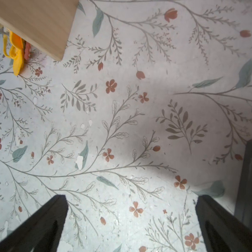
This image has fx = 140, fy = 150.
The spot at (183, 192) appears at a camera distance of fourteen centimetres.
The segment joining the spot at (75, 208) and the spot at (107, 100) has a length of thirteen centimetres.
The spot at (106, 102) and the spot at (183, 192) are thirteen centimetres apart.
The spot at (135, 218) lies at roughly fifteen centimetres from the camera.
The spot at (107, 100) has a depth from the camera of eighteen centimetres.
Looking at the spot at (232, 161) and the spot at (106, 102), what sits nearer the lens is the spot at (232, 161).
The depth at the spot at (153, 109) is sixteen centimetres.
